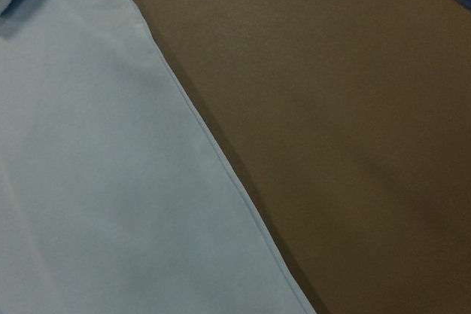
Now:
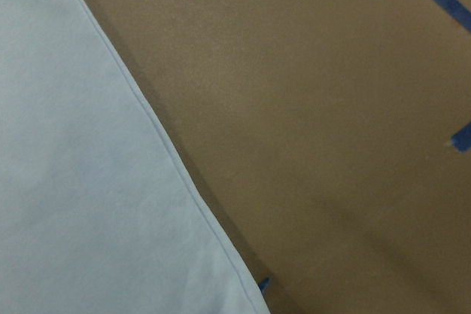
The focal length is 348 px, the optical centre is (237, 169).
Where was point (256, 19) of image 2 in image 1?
[341, 98]
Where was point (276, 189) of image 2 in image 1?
[361, 273]
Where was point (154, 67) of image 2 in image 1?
[244, 144]
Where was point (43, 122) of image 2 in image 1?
[145, 193]
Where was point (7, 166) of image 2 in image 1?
[117, 233]
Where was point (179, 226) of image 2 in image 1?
[272, 301]
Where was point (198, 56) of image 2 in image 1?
[285, 135]
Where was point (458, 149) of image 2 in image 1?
out of view
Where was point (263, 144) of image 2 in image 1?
[349, 227]
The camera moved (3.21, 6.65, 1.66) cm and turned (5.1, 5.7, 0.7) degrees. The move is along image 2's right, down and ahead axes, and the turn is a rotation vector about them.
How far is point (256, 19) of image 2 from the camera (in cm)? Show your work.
In image 1: (341, 98)
Lens distortion: small
Without the rotation = (341, 98) rotated by (-5.1, -5.7, -0.7) degrees = (302, 130)
Parallax in y = 130 - 19 = 111 px
Pixels from centre = 130 - 169 = -39 px
Depth = (focal length · move down - pixels from centre · move ahead) / parallax = (348 · 6.65 - (-39) · 1.66) / 111 = (2314.2 - (-64.74)) / 111 = 2378.94 / 111 = 21.4 cm
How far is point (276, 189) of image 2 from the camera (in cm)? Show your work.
In image 1: (361, 273)
Lens distortion: small
Without the rotation = (361, 273) rotated by (-5.1, -5.7, -0.7) degrees = (328, 303)
Parallax in y = 303 - 189 = 114 px
Pixels from centre = 303 - 169 = 134 px
Depth = (focal length · move down - pixels from centre · move ahead) / parallax = (348 · 6.65 - 134 · 1.66) / 114 = (2314.2 - 222.44) / 114 = 2091.76 / 114 = 18.3 cm
